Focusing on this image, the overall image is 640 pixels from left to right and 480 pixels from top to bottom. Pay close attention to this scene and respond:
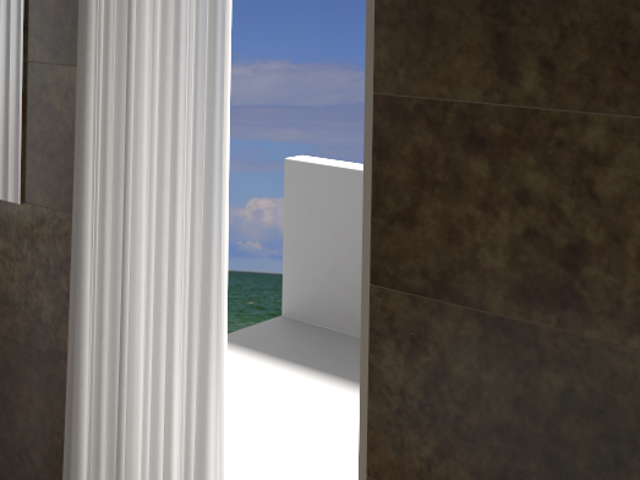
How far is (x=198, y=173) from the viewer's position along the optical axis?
7.39 ft

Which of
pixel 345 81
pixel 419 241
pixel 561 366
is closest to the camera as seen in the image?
pixel 561 366

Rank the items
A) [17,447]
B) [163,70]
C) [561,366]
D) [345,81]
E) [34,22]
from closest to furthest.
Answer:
1. [561,366]
2. [163,70]
3. [34,22]
4. [17,447]
5. [345,81]

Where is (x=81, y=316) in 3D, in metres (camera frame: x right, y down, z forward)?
(-0.55, 0.18, 2.52)

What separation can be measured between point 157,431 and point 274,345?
276 centimetres

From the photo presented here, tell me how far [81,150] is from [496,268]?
1.03 m

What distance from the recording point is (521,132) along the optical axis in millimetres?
1822

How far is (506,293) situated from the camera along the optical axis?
1.90 m

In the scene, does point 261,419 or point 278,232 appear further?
point 278,232

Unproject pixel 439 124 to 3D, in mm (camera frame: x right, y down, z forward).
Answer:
(213, -205, 1913)

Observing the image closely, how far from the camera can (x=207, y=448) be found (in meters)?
2.33

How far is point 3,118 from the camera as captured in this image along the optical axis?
2666 millimetres

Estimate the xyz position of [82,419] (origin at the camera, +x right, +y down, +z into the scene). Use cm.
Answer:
(-55, 41, 258)

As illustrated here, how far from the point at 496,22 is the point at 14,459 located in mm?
1751

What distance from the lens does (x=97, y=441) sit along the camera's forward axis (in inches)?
99.8

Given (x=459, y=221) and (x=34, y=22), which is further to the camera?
(x=34, y=22)

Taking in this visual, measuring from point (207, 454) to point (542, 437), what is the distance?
2.44ft

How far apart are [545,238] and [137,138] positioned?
94 centimetres

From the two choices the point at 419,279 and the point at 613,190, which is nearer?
the point at 613,190

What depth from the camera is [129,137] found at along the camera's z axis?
2350 mm

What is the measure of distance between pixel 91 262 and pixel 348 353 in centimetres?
273

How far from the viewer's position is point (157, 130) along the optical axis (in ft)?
7.61

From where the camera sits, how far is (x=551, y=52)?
1763 millimetres
